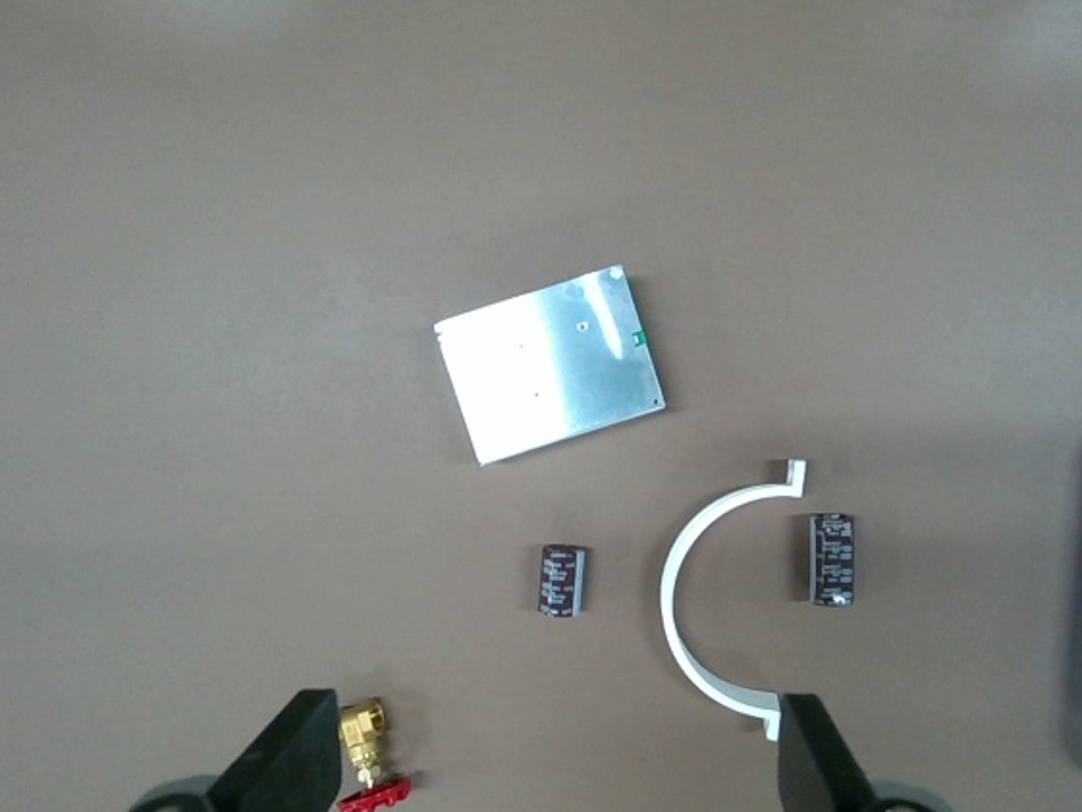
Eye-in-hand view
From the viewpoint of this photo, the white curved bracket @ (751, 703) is 52.9 cm away.
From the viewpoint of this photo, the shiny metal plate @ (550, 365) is 49.4 cm away.
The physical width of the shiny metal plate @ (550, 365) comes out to 13.1 cm.
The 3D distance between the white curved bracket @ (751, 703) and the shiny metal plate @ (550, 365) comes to 27.6 cm.
